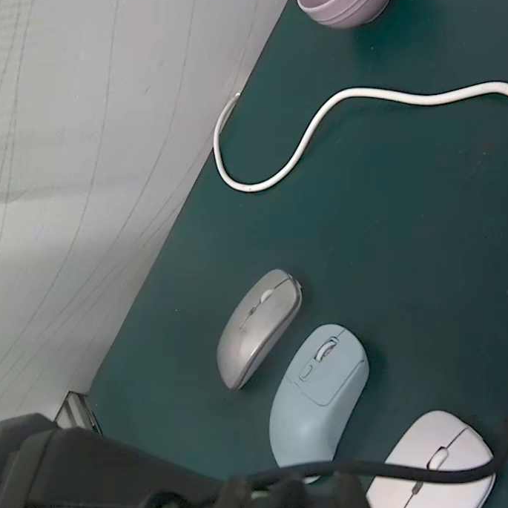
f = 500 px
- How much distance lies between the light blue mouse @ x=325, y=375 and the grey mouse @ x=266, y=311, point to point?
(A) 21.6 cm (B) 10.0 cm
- (B)
